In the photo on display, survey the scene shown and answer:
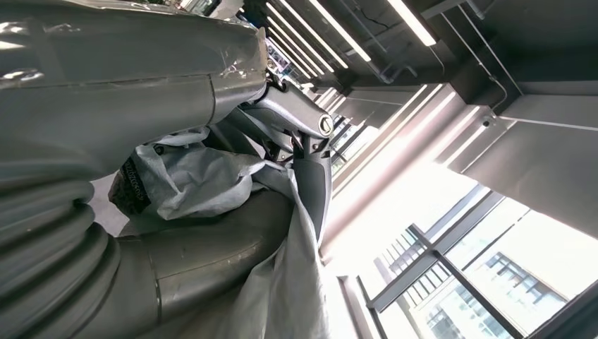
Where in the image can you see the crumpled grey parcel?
(205, 186)

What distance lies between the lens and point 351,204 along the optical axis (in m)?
3.927

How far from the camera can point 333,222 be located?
3.961 m
